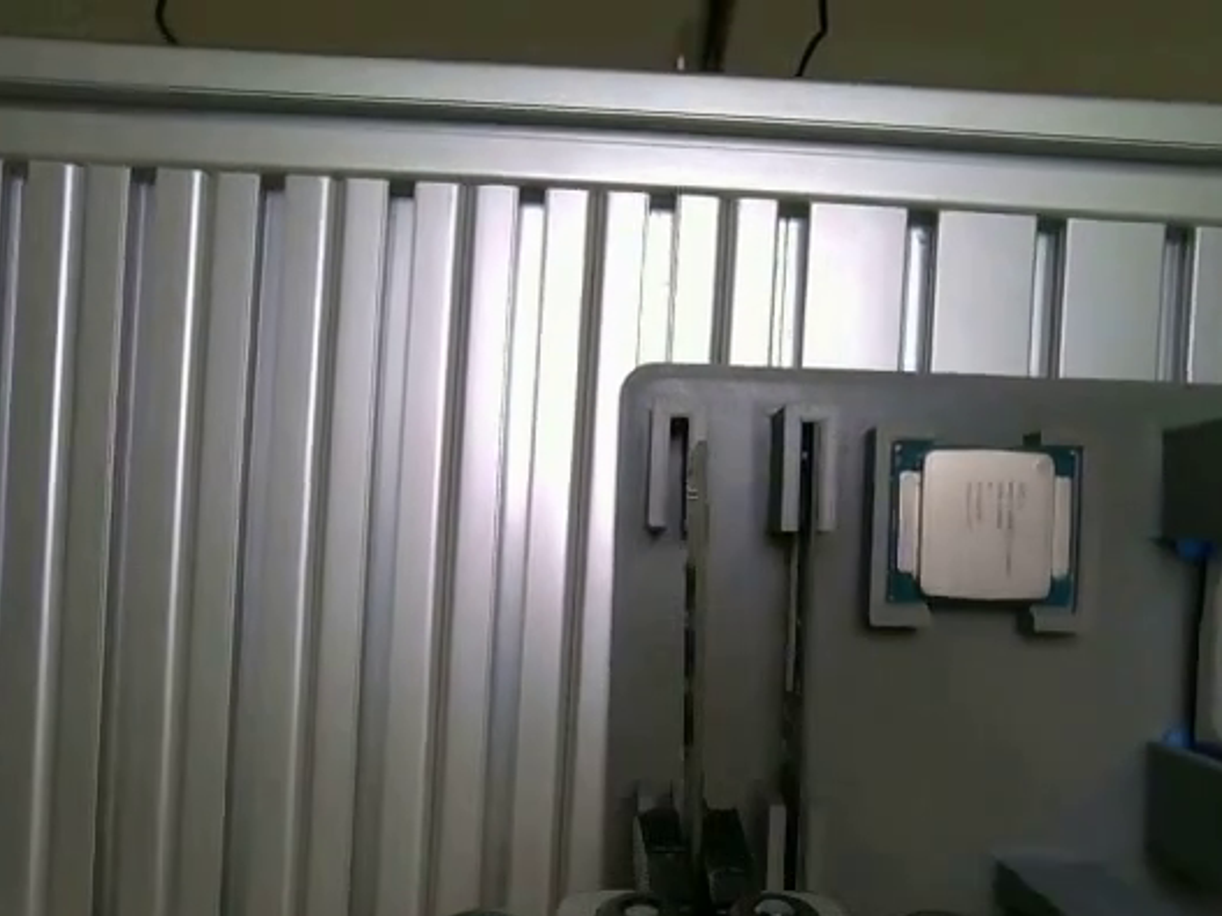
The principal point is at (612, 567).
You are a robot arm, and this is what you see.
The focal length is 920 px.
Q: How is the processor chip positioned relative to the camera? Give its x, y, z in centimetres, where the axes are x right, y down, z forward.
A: (10.4, -1.2, 25.6)
